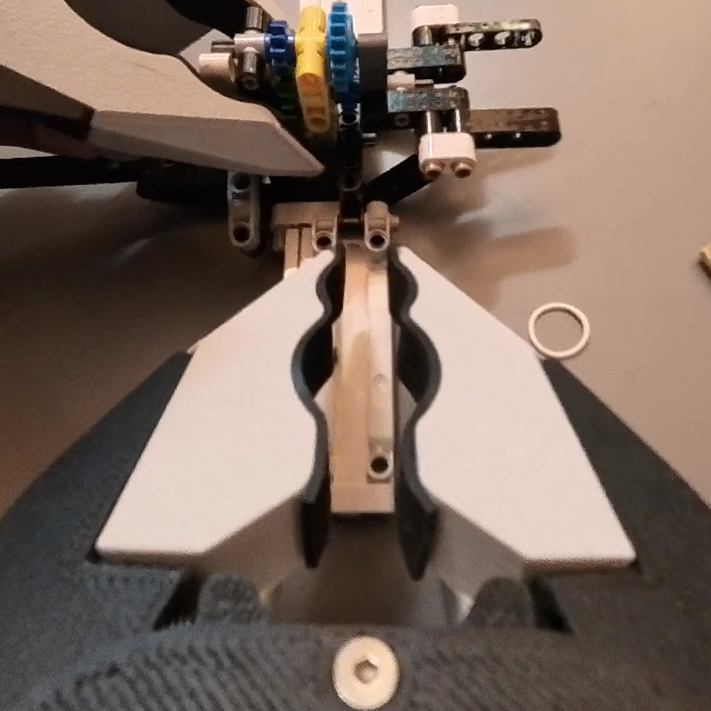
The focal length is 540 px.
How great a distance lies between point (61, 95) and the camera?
11.6 centimetres

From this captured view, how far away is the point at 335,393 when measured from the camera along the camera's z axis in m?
0.163

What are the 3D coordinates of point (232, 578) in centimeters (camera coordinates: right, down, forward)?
(-1.4, 2.4, 6.4)

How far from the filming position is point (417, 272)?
0.116 metres

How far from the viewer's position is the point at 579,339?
6.13 inches

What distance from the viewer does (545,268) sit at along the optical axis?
163mm

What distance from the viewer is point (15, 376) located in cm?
19.5

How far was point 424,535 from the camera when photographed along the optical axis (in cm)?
7.8

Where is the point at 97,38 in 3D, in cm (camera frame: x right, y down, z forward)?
(-6.0, -7.4, 12.0)

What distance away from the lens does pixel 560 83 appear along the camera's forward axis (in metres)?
0.180

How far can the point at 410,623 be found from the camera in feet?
0.480

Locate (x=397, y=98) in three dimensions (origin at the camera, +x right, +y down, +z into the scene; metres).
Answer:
(0.012, -0.075, 0.148)
